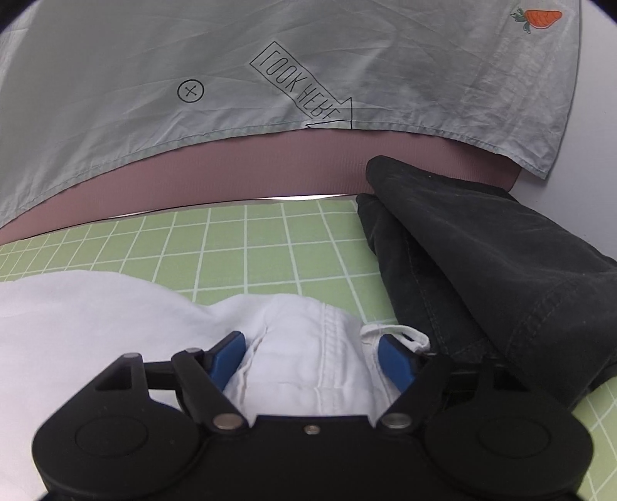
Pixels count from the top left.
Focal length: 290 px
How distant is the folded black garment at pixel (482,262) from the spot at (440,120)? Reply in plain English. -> Looks like 26.7 cm.
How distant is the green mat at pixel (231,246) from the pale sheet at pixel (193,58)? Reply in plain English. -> Looks like 20.4 cm.
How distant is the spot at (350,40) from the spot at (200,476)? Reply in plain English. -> Looks like 34.3 cm.
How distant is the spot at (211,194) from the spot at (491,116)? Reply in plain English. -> Looks like 35.8 cm.
